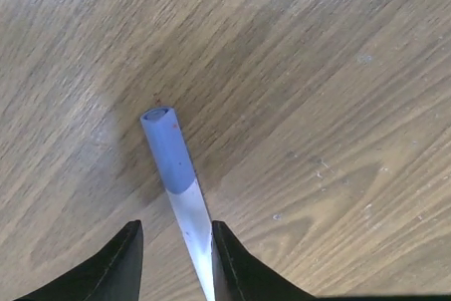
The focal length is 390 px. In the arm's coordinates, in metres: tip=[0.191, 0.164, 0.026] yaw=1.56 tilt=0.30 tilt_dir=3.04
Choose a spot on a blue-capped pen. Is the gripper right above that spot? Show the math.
Blue-capped pen: at (180, 193)
Where the gripper would land: (175, 217)
Gap right in the picture ≈ 0.003 m
Gap up in the picture ≈ 0.011 m
Picture right, in the arm's axes = (cos(yaw), sin(yaw)) = (cos(1.56), sin(1.56)) = (0.011, 1.000)
Picture up, in the arm's axes = (-sin(yaw), cos(yaw)) = (-1.000, 0.011)
Move = gap right * picture right + gap up * picture up = 0.003 * (0.011, 1.000) + 0.011 * (-1.000, 0.011) = (-0.011, 0.003) m
Goal = tip + move = (0.191, 0.164) + (-0.011, 0.003) = (0.180, 0.167) m
Distance to move = sqrt((-0.011)^2 + 0.003^2) = 0.011 m
Lined up (within 0.02 m)? 0.011 < 0.02, so yes
